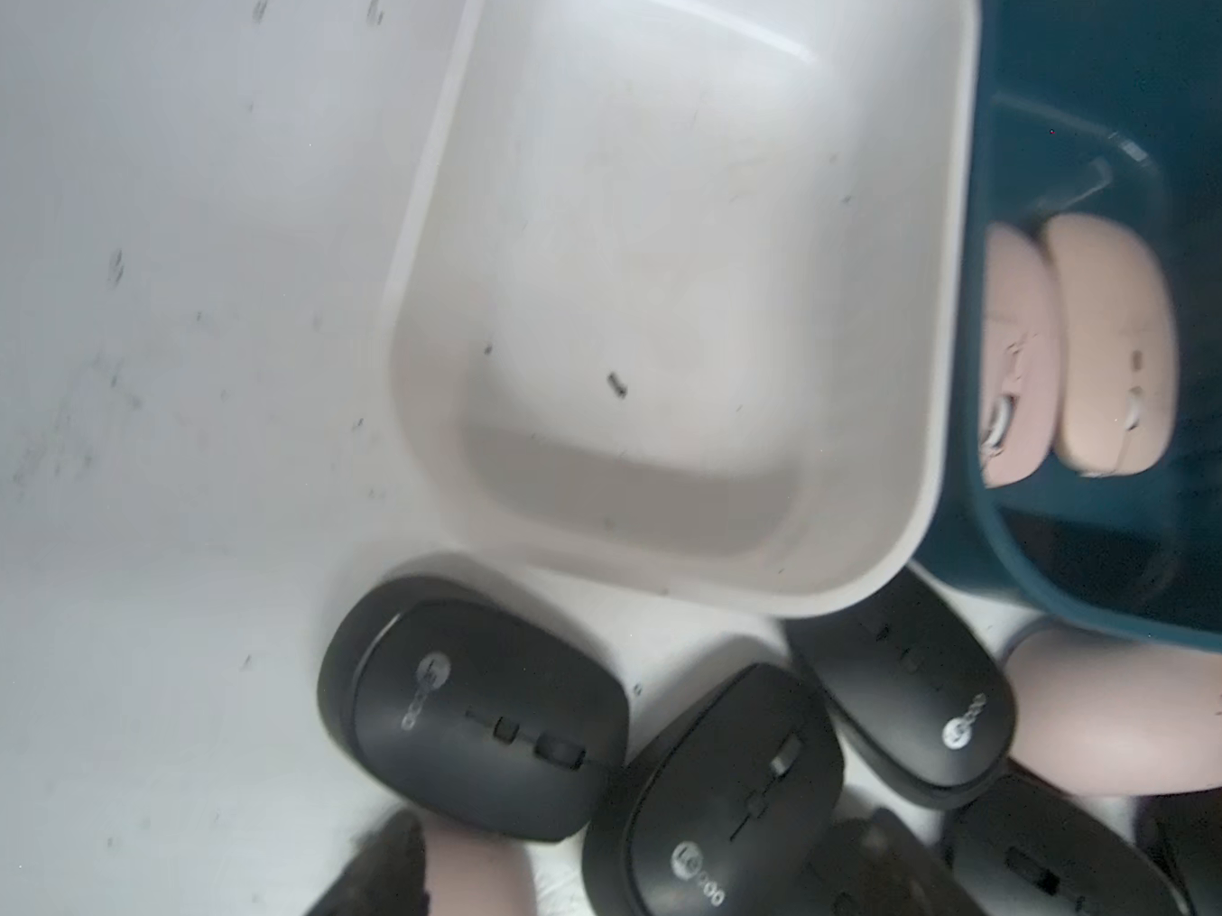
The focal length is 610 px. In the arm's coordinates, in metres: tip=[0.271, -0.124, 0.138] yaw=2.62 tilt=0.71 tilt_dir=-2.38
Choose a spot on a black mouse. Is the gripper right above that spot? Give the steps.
Black mouse: at (714, 818)
Going straight down, the gripper lands at: (564, 735)
Error right in the image ≈ 0.045 m
Error up in the image ≈ -0.024 m
Image right, in the arm's axes = (cos(yaw), sin(yaw)) = (cos(2.62), sin(2.62)) = (-0.867, 0.498)
Image up, in the arm's axes = (-sin(yaw), cos(yaw)) = (-0.498, -0.867)
Move = error right * image right + error up * image up = 0.045 * (-0.867, 0.498) + (-0.024) * (-0.498, -0.867) = (-0.027, 0.043) m
Goal = tip + move = (0.271, -0.124) + (-0.027, 0.043) = (0.244, -0.081) m
Length of the move = sqrt((-0.027)^2 + 0.043^2) = 0.051 m
Lined up (within 0.02 m)? 0.051 >= 0.02, so no
